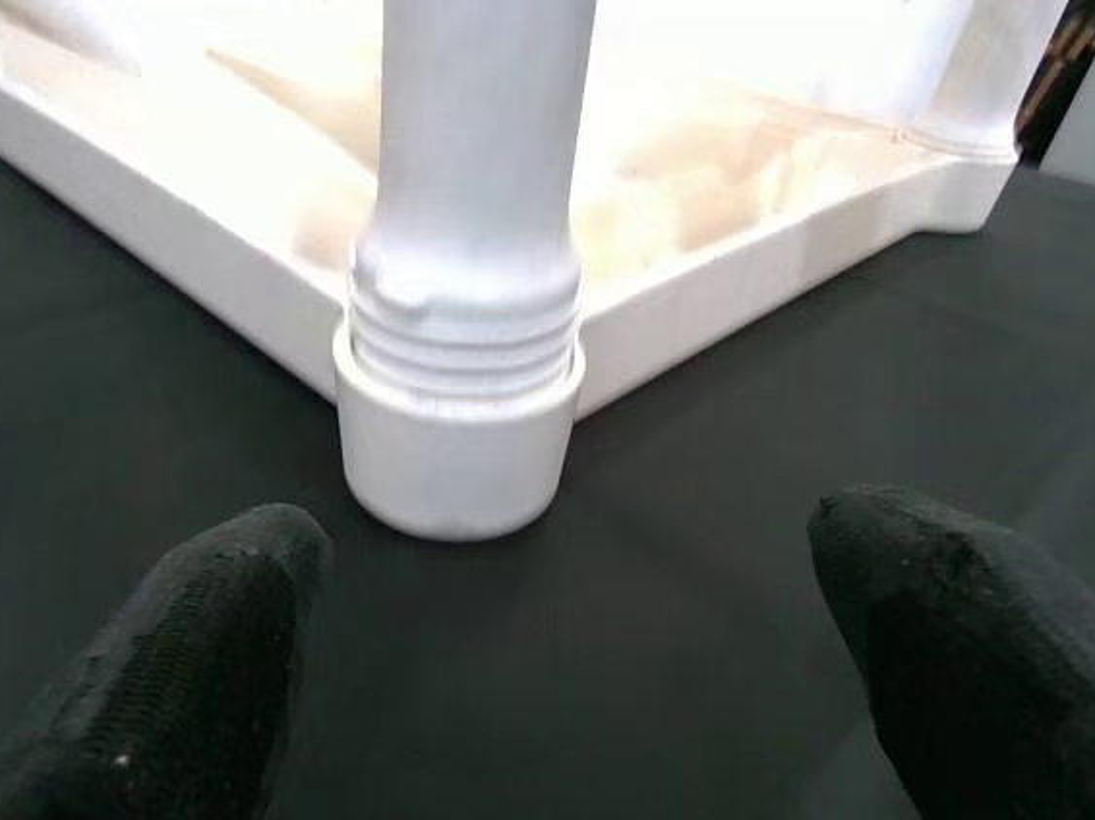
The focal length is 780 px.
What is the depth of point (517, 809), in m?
0.127
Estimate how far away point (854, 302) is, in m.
0.300
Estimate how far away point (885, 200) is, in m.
0.318
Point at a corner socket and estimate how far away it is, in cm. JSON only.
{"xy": [463, 439], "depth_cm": 15.1}
